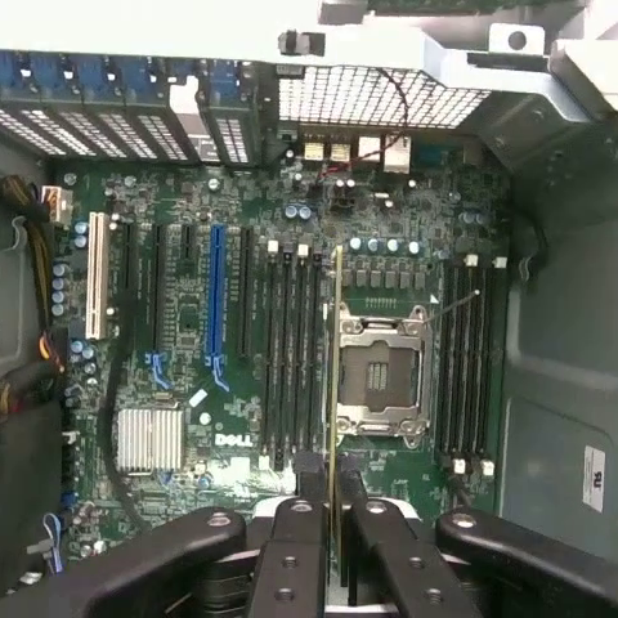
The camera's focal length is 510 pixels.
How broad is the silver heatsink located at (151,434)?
Around 4.6 cm across.
